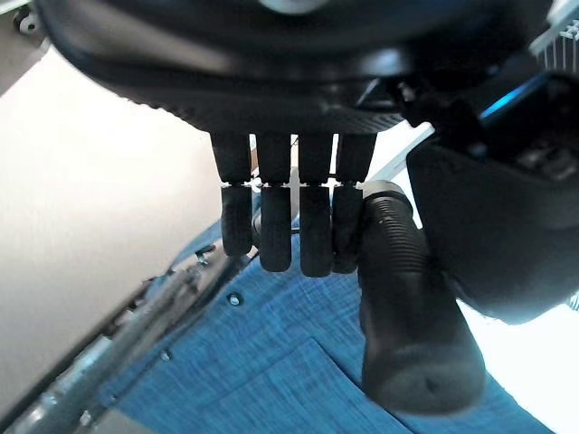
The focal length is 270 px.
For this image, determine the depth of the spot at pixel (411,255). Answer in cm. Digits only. 8
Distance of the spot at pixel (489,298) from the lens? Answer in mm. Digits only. 66
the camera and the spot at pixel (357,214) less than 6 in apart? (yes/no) yes
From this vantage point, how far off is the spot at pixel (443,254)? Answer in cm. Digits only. 7
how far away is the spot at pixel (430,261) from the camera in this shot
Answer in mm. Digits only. 79
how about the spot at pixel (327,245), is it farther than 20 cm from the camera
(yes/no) no
